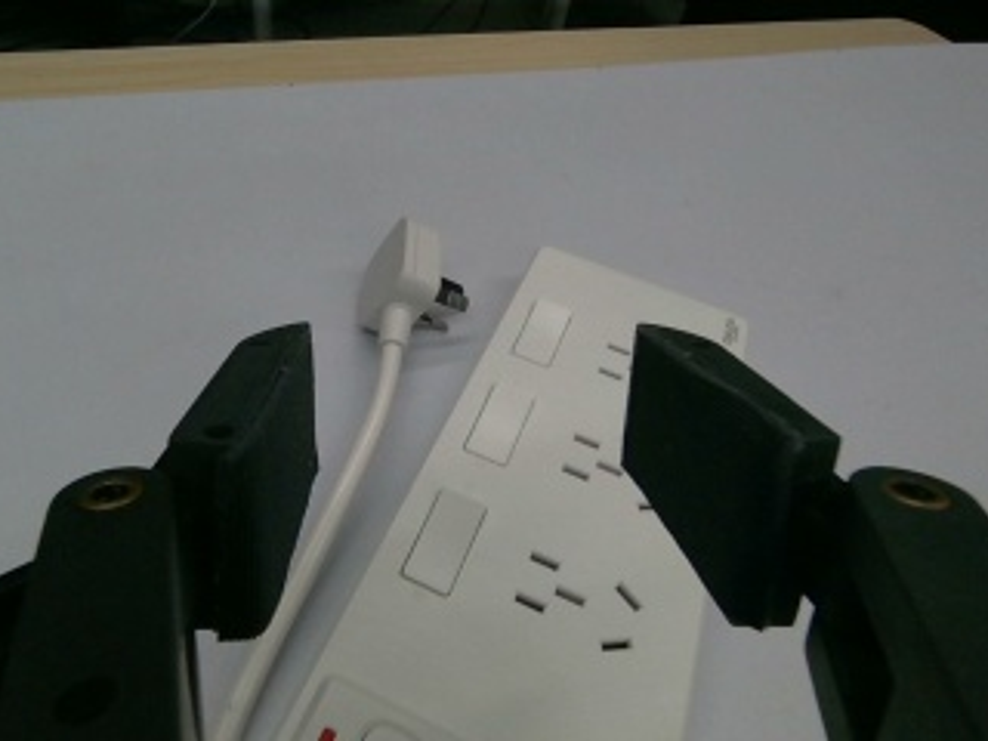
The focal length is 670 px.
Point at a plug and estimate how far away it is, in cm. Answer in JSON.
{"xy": [409, 297], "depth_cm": 23.8}
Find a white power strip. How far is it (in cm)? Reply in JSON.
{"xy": [517, 631], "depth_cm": 16.6}
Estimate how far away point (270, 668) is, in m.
0.172
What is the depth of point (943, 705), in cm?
5.1
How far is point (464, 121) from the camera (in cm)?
37.0
